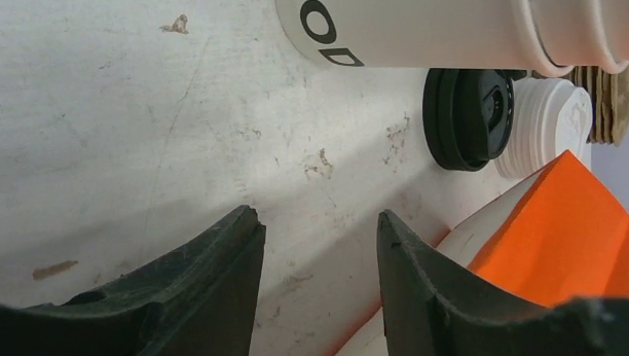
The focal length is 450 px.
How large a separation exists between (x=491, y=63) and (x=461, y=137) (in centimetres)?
14.3

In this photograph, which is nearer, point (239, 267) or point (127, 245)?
point (239, 267)

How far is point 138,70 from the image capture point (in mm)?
155

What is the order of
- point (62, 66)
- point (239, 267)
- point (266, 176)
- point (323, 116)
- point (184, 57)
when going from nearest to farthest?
point (239, 267) → point (62, 66) → point (184, 57) → point (266, 176) → point (323, 116)

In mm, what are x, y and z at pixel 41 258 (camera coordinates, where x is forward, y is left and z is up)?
(138, 83, -25)

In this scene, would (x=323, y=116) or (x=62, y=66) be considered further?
(x=323, y=116)

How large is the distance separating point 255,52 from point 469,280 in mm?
139

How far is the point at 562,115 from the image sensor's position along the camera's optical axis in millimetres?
348

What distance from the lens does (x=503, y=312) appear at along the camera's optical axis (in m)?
0.067

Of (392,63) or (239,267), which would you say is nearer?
(239,267)

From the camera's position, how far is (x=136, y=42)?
0.153 metres

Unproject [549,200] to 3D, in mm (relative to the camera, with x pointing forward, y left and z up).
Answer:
(218, -118, -11)

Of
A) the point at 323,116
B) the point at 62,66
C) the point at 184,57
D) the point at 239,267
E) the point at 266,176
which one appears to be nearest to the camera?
the point at 239,267

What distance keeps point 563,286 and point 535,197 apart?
0.045 meters

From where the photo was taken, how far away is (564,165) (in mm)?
240

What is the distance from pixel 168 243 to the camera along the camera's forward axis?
0.552 ft

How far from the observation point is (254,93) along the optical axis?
0.192 meters

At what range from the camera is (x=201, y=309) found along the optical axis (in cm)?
8.5

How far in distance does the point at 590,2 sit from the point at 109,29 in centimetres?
14.4

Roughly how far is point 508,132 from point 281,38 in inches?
7.88

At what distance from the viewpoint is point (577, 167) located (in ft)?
0.801

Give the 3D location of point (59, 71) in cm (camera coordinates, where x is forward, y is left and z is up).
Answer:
(13.7, 7.8, 3.3)

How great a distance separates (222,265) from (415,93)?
0.217m
